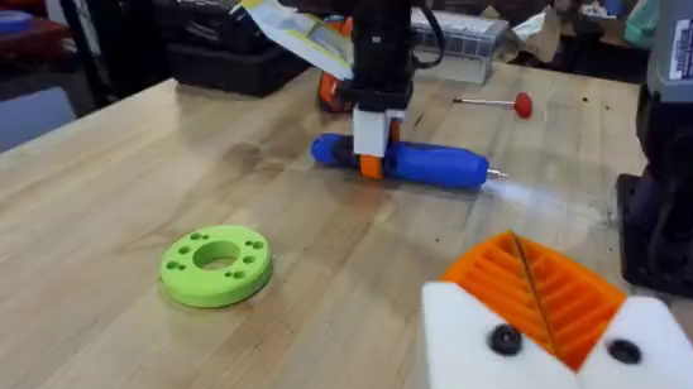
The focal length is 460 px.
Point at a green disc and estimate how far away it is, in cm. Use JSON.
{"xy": [218, 260], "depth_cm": 41.0}
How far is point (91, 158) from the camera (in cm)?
54.2
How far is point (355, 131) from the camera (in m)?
0.487
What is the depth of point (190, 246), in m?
0.396
